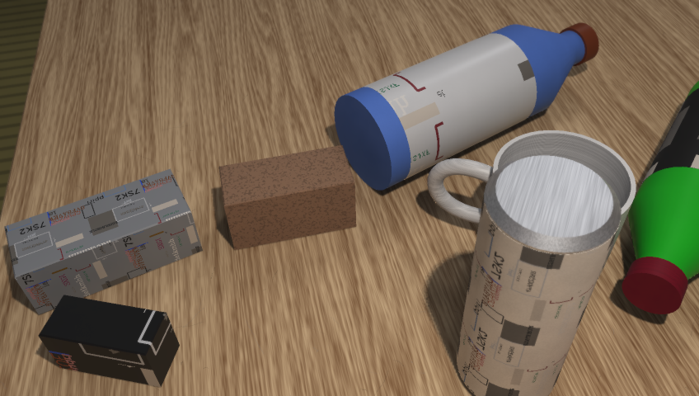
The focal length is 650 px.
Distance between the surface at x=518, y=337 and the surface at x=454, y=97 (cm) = 18.5
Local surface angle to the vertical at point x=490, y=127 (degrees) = 6
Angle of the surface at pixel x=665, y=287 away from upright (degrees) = 0
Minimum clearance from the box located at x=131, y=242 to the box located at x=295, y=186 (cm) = 2.0
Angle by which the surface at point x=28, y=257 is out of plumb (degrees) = 90
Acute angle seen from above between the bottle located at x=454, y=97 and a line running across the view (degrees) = 33
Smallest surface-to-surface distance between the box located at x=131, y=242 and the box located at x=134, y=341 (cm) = 2.2
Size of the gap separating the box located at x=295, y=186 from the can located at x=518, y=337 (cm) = 10.3
